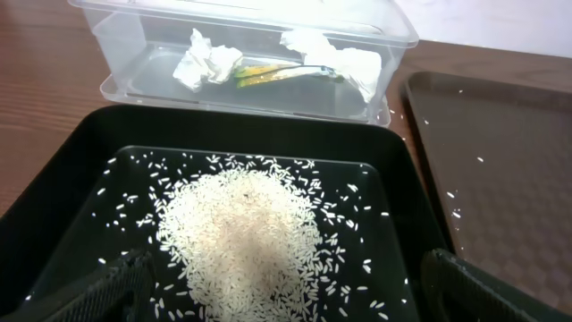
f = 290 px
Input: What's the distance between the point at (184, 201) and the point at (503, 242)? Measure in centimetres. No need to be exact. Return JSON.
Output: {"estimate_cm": 26}
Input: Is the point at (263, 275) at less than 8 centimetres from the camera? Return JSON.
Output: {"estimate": false}
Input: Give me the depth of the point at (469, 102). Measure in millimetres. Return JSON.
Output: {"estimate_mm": 386}
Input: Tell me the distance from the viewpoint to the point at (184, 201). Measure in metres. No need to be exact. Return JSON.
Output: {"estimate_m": 0.24}
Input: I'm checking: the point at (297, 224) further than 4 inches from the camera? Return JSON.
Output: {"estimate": true}
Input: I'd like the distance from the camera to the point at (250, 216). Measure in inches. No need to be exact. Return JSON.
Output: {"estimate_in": 9}
